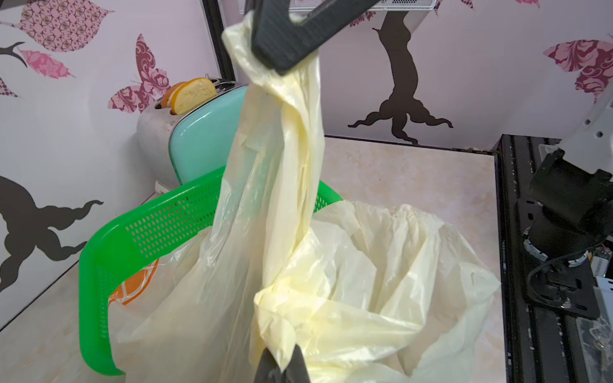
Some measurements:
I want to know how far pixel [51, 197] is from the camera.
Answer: about 49.7 centimetres
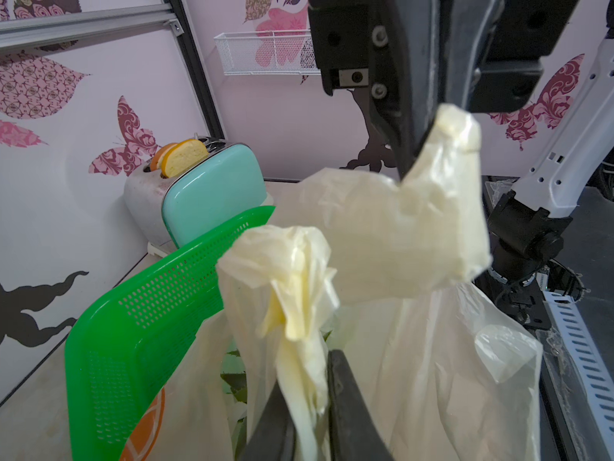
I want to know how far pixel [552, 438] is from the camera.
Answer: about 30.6 centimetres
